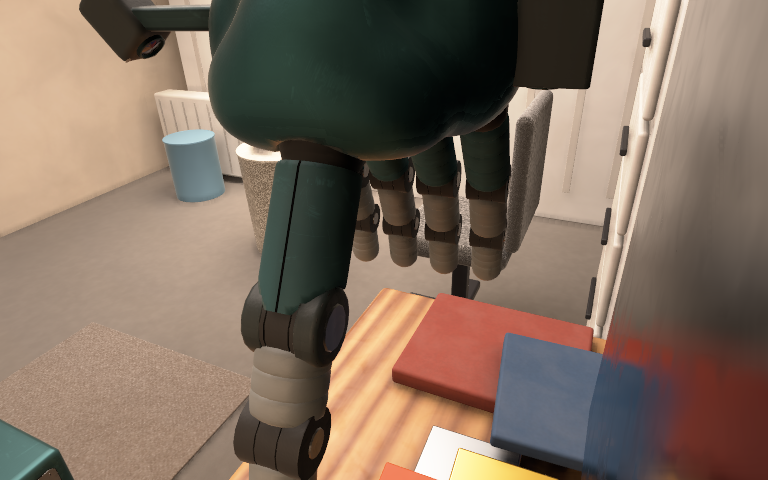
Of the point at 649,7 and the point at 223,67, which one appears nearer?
the point at 223,67

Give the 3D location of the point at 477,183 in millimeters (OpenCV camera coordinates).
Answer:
(40, -24, 208)

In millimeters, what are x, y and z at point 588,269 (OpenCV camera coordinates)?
(999, 144, 2390)

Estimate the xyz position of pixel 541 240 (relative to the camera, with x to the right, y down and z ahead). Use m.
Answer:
(0.855, 0.003, 2.657)

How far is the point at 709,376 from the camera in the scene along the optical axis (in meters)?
0.087

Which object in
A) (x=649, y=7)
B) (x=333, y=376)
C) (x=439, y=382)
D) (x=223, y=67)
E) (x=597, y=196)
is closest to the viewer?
(x=223, y=67)

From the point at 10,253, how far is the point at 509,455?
3.048 metres

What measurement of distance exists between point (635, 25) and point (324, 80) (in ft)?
8.690

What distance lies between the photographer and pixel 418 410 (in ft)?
2.299

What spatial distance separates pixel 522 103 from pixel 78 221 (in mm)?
2746

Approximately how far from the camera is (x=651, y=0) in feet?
7.243

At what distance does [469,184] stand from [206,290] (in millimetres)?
2301

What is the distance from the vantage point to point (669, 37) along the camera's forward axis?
2.325 feet

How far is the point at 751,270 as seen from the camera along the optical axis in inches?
2.99

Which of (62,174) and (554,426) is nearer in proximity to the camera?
(554,426)

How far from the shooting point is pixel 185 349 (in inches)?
77.14

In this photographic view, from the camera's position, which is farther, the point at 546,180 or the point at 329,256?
the point at 546,180

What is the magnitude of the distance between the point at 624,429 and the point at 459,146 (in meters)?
2.830

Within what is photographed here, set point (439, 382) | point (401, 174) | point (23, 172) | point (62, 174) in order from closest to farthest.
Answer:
point (401, 174) → point (439, 382) → point (23, 172) → point (62, 174)

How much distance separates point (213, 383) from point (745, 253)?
1899 millimetres

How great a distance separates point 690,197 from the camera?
138 millimetres

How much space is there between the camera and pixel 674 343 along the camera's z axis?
0.121 m

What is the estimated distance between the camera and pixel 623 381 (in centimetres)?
20.6
